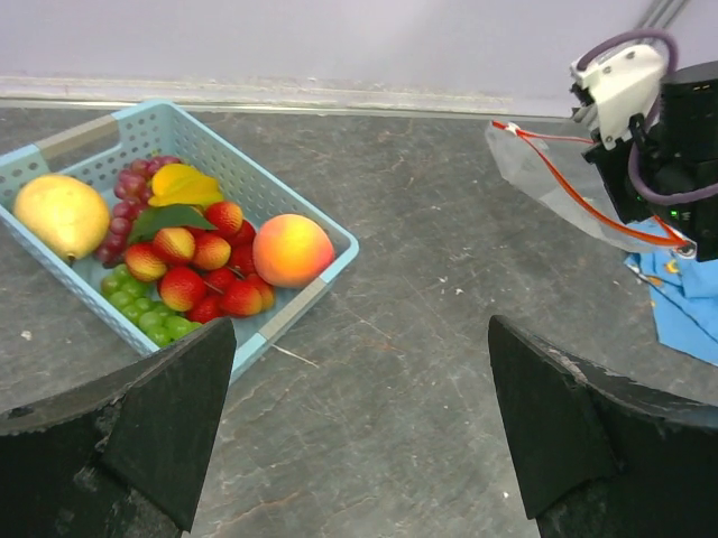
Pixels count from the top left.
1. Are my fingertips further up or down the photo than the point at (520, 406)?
Up
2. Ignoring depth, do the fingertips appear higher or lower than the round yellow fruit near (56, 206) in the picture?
Lower
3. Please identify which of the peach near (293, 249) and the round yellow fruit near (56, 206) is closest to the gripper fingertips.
The peach
